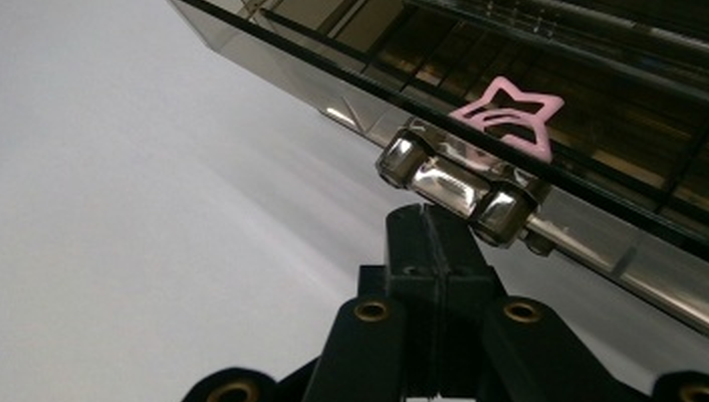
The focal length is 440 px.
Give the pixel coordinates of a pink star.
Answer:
(509, 115)

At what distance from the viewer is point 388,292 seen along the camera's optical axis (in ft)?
0.25

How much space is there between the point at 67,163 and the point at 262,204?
152 millimetres

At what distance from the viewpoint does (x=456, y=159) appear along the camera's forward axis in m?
0.08

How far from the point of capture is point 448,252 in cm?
7.9

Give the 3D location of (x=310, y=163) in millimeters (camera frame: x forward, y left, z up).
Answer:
(213, 21, 18)

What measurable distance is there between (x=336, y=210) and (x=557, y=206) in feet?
0.44

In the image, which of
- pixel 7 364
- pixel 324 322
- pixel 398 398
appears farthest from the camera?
pixel 7 364

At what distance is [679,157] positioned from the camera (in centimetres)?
13.3

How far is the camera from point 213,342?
0.19 meters

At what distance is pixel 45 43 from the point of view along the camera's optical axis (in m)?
0.35

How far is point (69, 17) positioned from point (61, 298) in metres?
0.24

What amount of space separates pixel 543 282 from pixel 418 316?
0.325 feet

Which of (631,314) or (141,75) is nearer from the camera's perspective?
(631,314)

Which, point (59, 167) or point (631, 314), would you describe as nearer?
point (631, 314)

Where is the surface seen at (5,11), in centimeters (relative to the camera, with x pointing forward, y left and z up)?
(39.4, 30.1, 16.4)

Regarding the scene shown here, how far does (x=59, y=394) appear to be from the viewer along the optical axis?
0.695ft

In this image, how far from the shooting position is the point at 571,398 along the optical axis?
0.160ft
